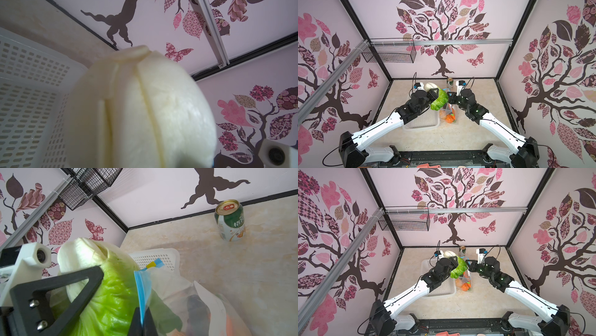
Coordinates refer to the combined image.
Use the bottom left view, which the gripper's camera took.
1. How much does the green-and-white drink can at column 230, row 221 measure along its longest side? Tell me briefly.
Best guess, 112mm.
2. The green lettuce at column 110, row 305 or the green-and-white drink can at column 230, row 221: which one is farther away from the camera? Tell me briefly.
Probably the green-and-white drink can.
